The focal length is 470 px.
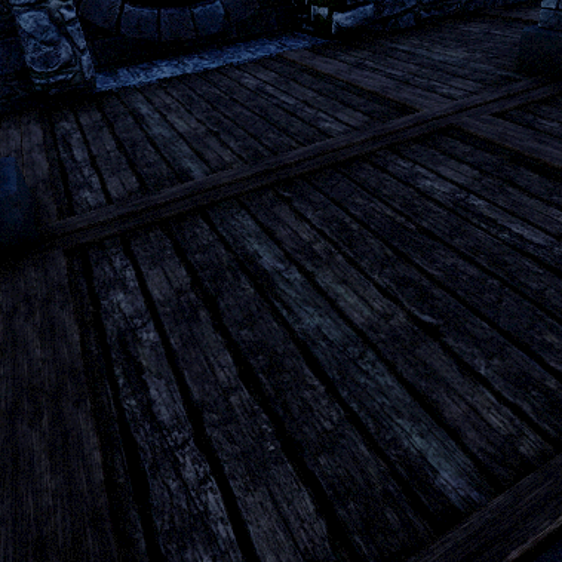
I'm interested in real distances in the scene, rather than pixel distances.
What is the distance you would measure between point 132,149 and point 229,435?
268 centimetres

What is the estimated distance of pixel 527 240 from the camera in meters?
2.22

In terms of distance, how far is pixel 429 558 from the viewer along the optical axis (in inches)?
49.5

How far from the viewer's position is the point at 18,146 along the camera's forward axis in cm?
382

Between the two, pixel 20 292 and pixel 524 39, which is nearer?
pixel 20 292

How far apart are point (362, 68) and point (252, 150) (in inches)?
82.3

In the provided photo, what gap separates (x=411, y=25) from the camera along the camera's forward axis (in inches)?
236

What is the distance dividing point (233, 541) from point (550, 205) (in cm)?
217

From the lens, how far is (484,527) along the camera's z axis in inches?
50.9

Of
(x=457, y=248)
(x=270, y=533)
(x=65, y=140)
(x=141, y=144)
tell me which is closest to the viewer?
(x=270, y=533)

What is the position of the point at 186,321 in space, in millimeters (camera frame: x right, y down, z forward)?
(-402, 156, 2070)

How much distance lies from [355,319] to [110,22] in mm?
5094

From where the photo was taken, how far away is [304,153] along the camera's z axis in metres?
3.13

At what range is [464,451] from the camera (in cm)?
149

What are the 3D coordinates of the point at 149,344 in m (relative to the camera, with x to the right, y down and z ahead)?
(-0.53, 0.24, 1.99)

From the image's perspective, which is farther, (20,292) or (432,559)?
(20,292)

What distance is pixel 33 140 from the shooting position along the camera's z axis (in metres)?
3.90

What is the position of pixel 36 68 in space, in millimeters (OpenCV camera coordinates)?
(-2289, -2006, 4306)

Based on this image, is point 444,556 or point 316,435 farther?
point 316,435

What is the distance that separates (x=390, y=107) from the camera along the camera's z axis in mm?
3740

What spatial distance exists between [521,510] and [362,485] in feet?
1.37

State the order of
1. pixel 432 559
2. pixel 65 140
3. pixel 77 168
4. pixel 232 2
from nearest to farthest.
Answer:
1. pixel 432 559
2. pixel 77 168
3. pixel 65 140
4. pixel 232 2

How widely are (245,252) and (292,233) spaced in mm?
279
